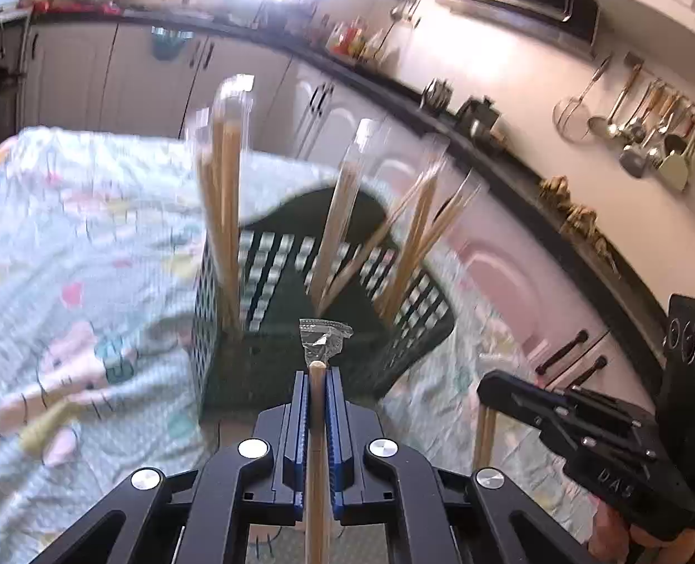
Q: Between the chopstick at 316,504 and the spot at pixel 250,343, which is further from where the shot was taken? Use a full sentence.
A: Out of the spot at pixel 250,343 and the chopstick at 316,504, the one further from the camera is the spot at pixel 250,343.
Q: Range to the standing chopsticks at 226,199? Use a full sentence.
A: The estimated depth of the standing chopsticks at 226,199 from the camera is 16.0 cm.
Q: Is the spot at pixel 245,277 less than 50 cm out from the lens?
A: yes
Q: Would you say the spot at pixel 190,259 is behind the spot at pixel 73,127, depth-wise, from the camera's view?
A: no
